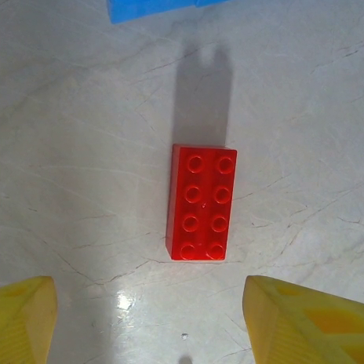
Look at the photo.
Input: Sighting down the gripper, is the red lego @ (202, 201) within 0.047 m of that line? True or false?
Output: True.
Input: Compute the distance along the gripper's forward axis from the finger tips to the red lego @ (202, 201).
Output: The red lego @ (202, 201): 74 mm.
